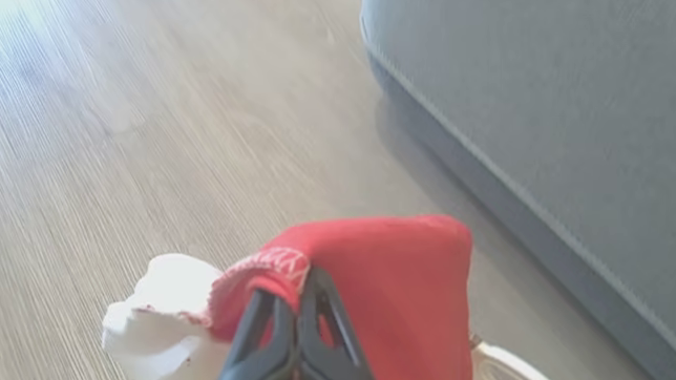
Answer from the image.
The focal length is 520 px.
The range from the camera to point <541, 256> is 0.488 m.
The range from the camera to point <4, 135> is 0.602 m.
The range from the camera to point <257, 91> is 0.684 m.
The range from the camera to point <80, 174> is 0.575 m.
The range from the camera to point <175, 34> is 0.744 m.
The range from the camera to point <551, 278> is 0.544 m.
